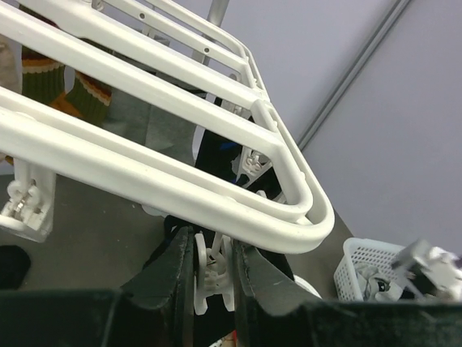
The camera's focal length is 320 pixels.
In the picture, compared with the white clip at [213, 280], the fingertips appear higher.
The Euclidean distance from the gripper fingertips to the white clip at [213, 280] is 21 millimeters.
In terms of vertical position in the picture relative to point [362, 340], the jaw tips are further up.
